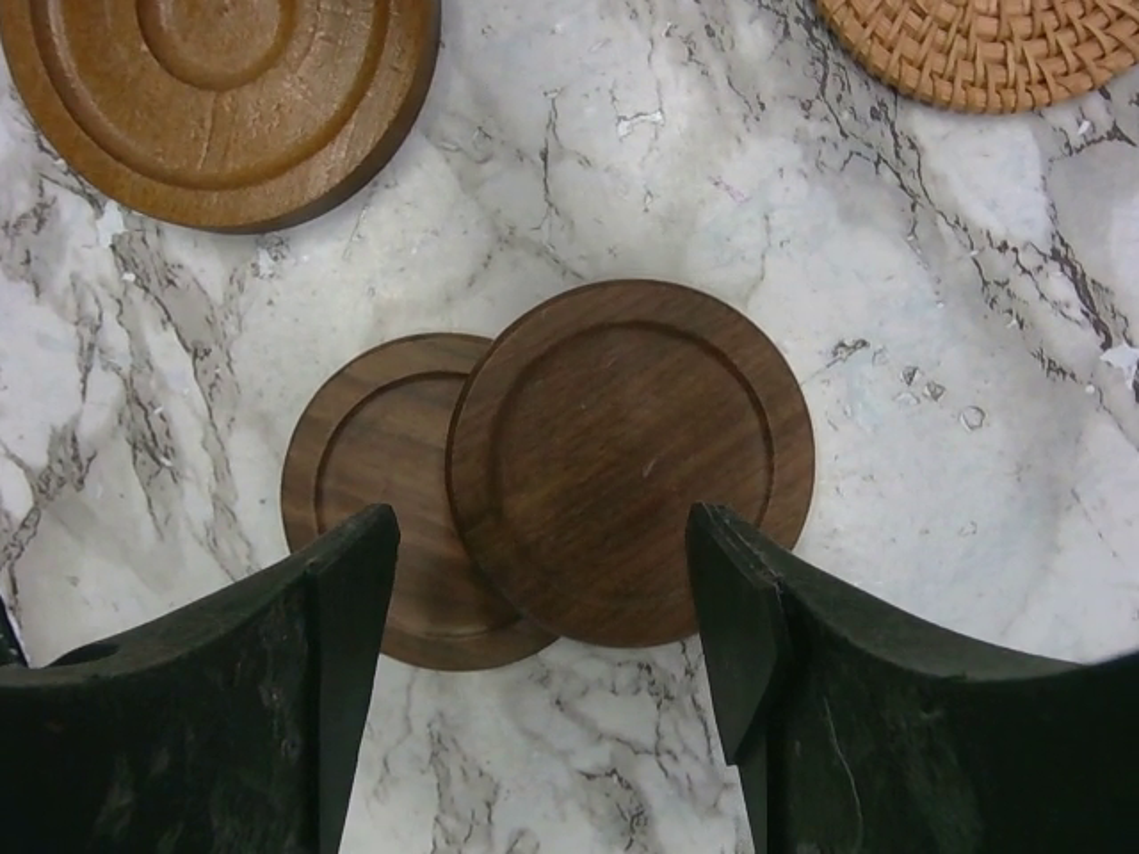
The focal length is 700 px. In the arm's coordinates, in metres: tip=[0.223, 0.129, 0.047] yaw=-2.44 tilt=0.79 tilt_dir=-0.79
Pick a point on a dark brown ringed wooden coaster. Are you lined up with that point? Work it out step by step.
Dark brown ringed wooden coaster: pixel (216, 114)
Spot straight below the gripper: (549, 498)
Gap right in the picture ≈ -0.082 m
Gap up in the picture ≈ 0.095 m
Picture right, in the arm's axes = (cos(yaw), sin(yaw)) = (cos(-2.44), sin(-2.44)) = (-0.764, -0.645)
Picture up, in the arm's axes = (-sin(yaw), cos(yaw)) = (0.645, -0.764)
Move = gap right * picture right + gap up * picture up = -0.082 * (-0.764, -0.645) + 0.095 * (0.645, -0.764) = (0.124, -0.020) m
New position = tip + move = (0.223, 0.129) + (0.124, -0.020) = (0.347, 0.109) m
Distance to move = sqrt(0.124^2 + (-0.020)^2) = 0.126 m
Lined up (within 0.02 m)? 0.126 >= 0.02, so no
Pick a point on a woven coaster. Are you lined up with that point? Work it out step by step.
Woven coaster: pixel (958, 54)
Spot straight below the gripper: (549, 498)
Gap right in the picture ≈ 0.096 m
Gap up in the picture ≈ 0.103 m
Picture right, in the arm's axes = (cos(yaw), sin(yaw)) = (cos(-2.44), sin(-2.44)) = (-0.764, -0.645)
Picture up, in the arm's axes = (-sin(yaw), cos(yaw)) = (0.645, -0.764)
Move = gap right * picture right + gap up * picture up = 0.096 * (-0.764, -0.645) + 0.103 * (0.645, -0.764) = (-0.007, -0.141) m
New position = tip + move = (0.223, 0.129) + (-0.007, -0.141) = (0.216, -0.012) m
Distance to move = sqrt((-0.007)^2 + (-0.141)^2) = 0.141 m
Lined up (within 0.02 m)? 0.141 >= 0.02, so no
